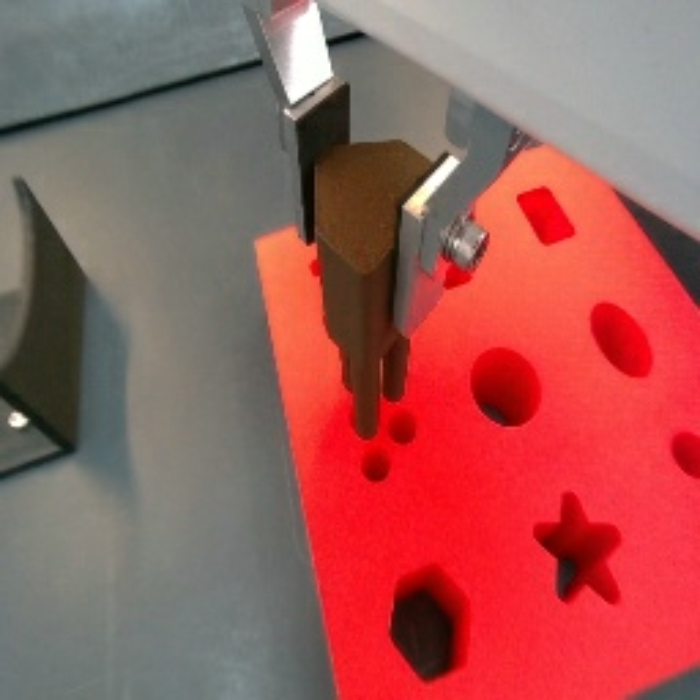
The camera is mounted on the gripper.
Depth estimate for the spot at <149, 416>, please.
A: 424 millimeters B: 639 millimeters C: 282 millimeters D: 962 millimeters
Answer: C
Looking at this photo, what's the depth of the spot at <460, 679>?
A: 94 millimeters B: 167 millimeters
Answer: B
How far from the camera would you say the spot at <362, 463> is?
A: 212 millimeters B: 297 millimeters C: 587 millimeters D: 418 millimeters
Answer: A
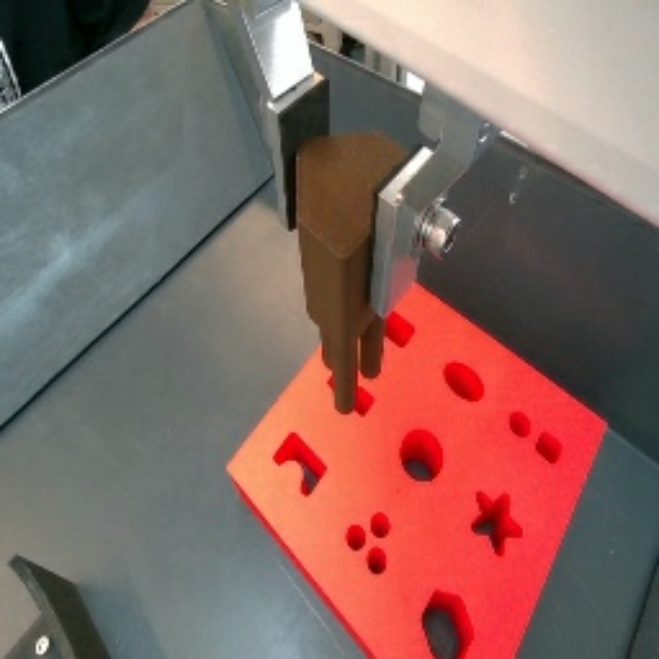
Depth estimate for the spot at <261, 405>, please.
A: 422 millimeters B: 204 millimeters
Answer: A
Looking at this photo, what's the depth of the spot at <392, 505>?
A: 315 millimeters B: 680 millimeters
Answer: A
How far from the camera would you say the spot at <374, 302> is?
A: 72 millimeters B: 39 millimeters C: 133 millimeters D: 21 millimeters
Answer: C
